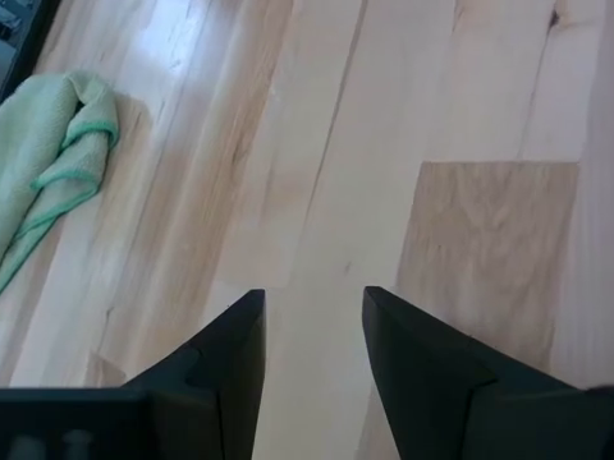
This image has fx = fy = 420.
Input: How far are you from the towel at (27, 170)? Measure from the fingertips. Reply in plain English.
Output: The Euclidean distance from the gripper fingertips to the towel is 11.7 inches.
